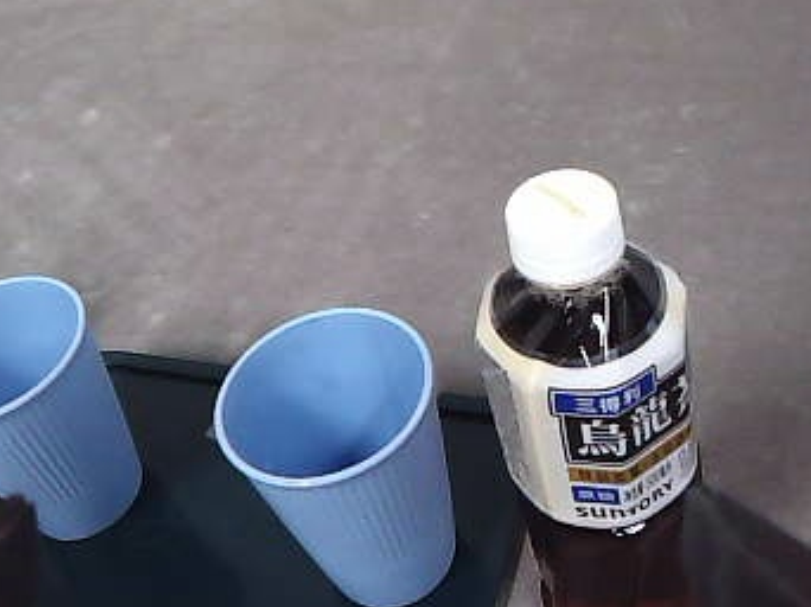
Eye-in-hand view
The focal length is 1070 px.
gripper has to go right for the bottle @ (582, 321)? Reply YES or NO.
YES.
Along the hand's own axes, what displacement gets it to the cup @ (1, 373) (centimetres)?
Left by 16.3 centimeters, down by 14.8 centimeters and forward by 33.3 centimeters.
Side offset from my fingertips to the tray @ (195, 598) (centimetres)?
Left by 7.1 centimeters.
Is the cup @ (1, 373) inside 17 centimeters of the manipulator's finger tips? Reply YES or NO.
NO.
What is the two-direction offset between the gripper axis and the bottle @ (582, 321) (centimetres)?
Right by 6.1 centimeters and down by 4.8 centimeters.
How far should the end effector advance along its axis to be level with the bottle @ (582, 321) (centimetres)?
16.5 centimeters.
